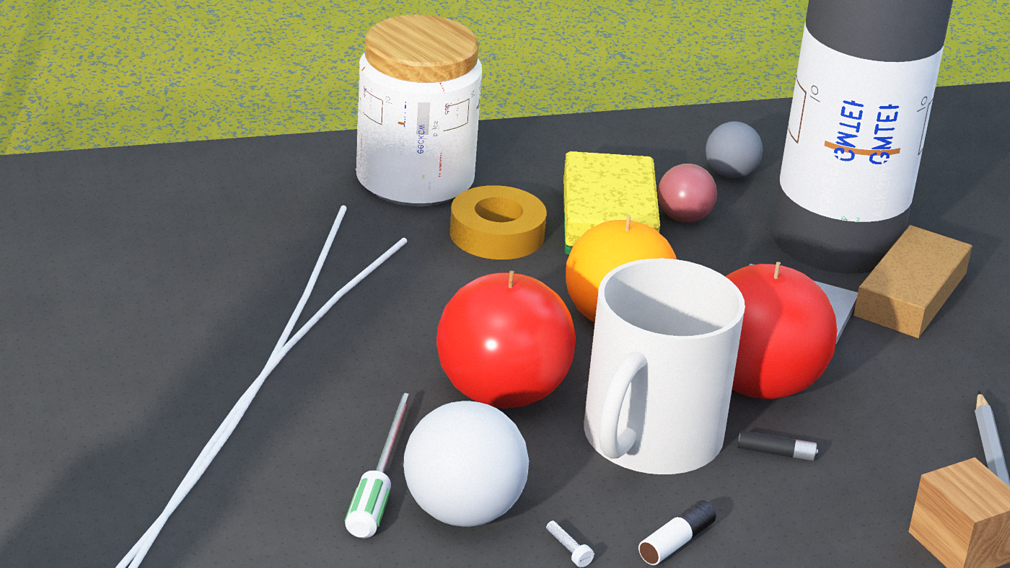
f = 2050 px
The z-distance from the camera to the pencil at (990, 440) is 1181 millimetres.
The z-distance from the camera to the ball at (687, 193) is 1357 millimetres.
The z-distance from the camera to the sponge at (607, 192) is 1355 millimetres.
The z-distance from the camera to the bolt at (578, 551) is 1072 millimetres.
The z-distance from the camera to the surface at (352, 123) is 2780 millimetres.
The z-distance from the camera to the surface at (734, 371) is 1184 millimetres.
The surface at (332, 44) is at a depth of 2977 millimetres.
